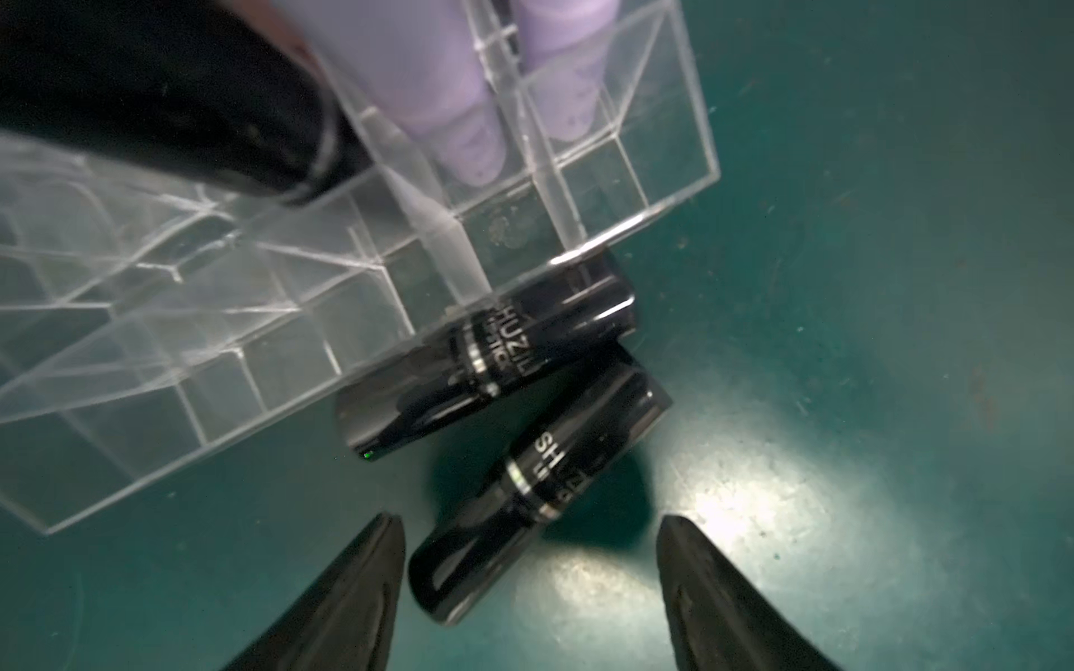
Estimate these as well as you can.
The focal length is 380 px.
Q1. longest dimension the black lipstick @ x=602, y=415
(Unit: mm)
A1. 75 millimetres

